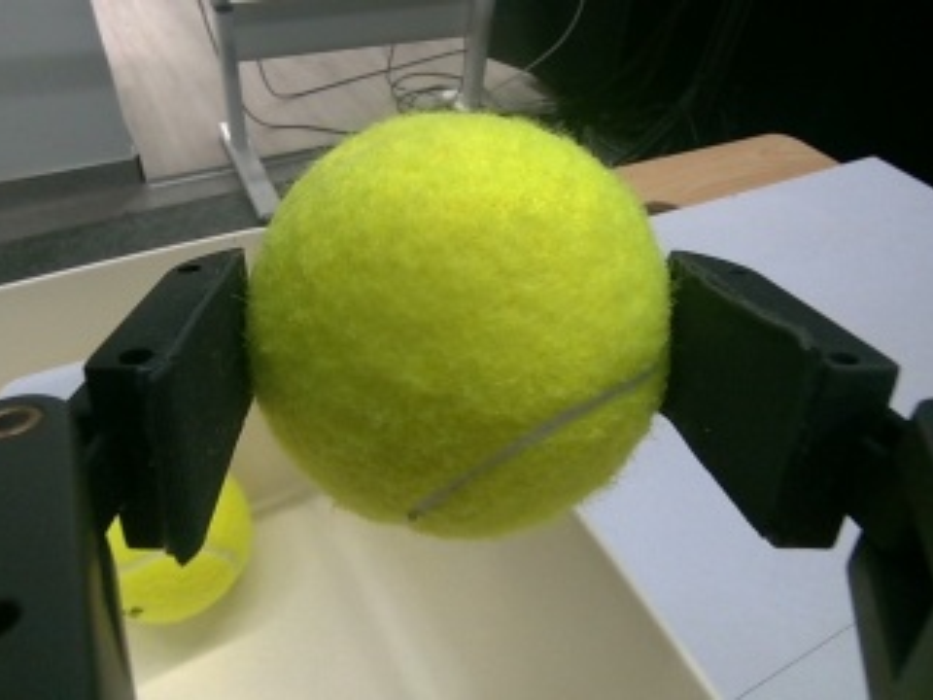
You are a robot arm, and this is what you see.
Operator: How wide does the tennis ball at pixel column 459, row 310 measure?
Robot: Close to 0.067 meters.
